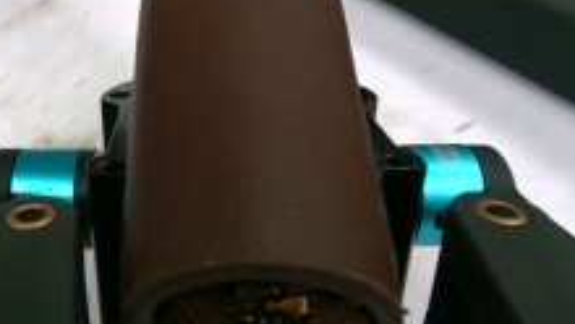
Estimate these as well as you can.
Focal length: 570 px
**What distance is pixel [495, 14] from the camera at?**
The camera is separated from pixel [495, 14] by 19.2 centimetres.

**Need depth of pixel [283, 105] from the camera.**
Pixel [283, 105] lies at roughly 7.2 centimetres from the camera.

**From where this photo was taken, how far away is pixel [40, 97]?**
From where the picture was taken, pixel [40, 97] is about 18.4 centimetres away.

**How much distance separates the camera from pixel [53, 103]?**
Pixel [53, 103] sits 18.3 centimetres from the camera.

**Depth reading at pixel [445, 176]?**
In this image, the depth of pixel [445, 176] is roughly 9.0 centimetres.

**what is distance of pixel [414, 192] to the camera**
From the lens, pixel [414, 192] is about 8.6 centimetres away.

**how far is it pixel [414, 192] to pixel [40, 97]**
The 3D distance between pixel [414, 192] and pixel [40, 97] comes to 14.4 centimetres.

